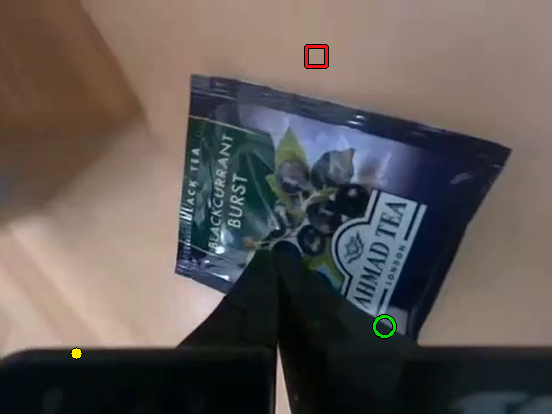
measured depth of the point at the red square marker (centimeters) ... 8.9
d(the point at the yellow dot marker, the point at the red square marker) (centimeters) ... 7.9
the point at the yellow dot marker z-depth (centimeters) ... 3.3
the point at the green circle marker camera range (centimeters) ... 6.6
